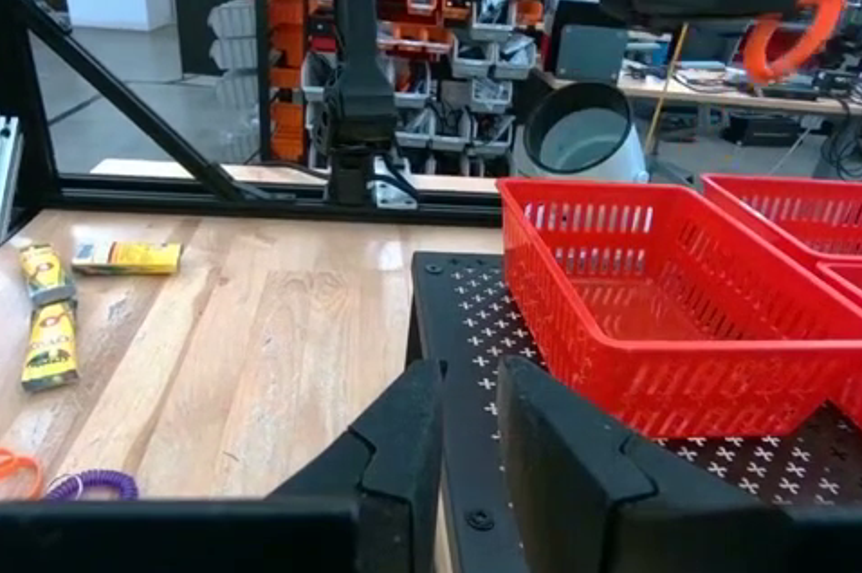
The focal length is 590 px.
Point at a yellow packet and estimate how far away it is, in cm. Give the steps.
Location: (116, 258)
Edge pixels: (74, 257), (179, 257)
Size in the image = 179 - 74 = 105 px
True size ~ 10.4 cm
Distance = focal length * true size / size in the image = 590 * 10.4 / 105 = 58.4 cm
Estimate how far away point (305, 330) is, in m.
0.51
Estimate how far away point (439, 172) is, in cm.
246.9
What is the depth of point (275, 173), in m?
0.81
